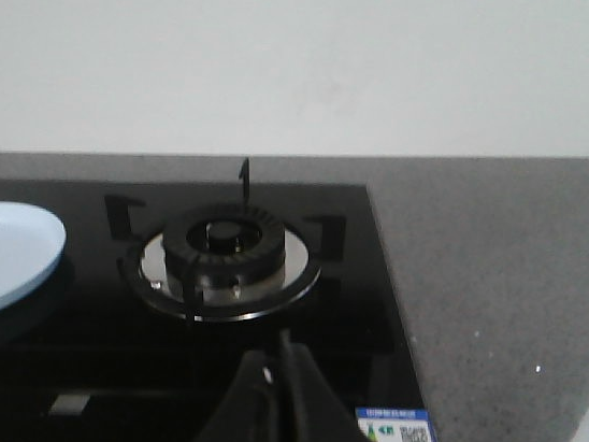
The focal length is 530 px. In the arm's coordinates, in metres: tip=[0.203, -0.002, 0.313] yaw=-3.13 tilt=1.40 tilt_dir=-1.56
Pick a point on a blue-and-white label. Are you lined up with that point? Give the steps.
Blue-and-white label: at (400, 435)
Going straight down, the gripper lands: below the image
Error right in the image ≈ 0.072 m
Error up in the image ≈ 0.140 m
Image right, in the arm's axes = (cos(yaw), sin(yaw)) = (cos(-3.13), sin(-3.13)) = (-1.000, -0.012)
Image up, in the arm's axes = (-sin(yaw), cos(yaw)) = (0.012, -1.000)
Move = error right · image right + error up · image up = 0.072 · (-1.000, -0.012) + 0.140 · (0.012, -1.000) = (-0.070, -0.141) m
New position = tip + move = (0.203, -0.002) + (-0.070, -0.141) = (0.133, -0.143) m
Length of the move = √((-0.070)² + (-0.141)²) = 0.157 m
Lined up (within 0.02 m)? 0.157 ≥ 0.02, so no
